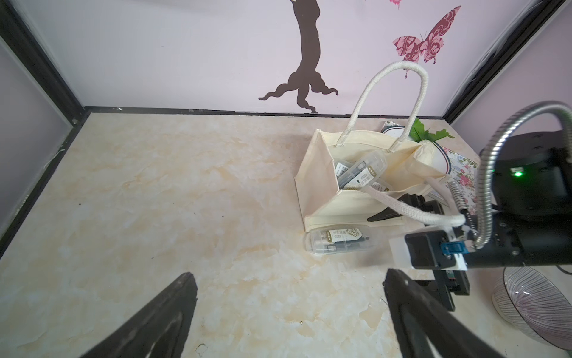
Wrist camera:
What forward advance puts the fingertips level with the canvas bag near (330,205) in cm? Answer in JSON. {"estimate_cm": 20.9}
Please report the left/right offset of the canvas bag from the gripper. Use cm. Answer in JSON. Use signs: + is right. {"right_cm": 7.1}
